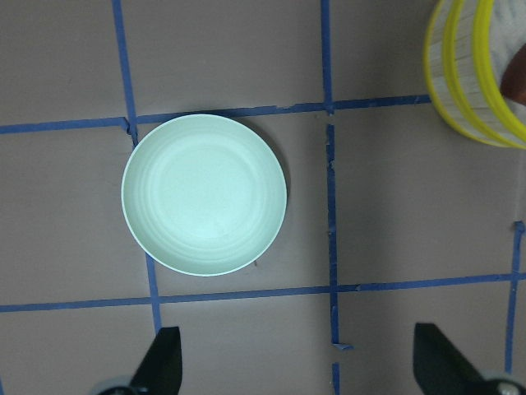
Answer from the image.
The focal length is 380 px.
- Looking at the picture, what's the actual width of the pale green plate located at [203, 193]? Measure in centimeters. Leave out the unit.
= 20.0
